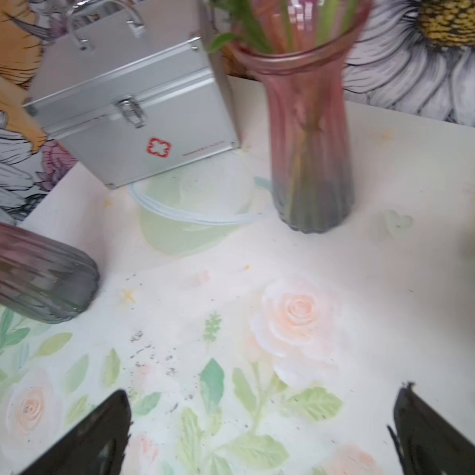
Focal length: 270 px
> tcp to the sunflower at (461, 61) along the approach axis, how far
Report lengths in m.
approximately 0.322 m
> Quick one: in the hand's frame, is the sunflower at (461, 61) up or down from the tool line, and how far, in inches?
up by 5.2 in
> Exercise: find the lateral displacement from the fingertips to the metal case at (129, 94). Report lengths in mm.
left by 176 mm
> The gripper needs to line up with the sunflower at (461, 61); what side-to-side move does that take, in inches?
right by 9.5 in
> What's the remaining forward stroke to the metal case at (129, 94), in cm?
approximately 33.3 cm
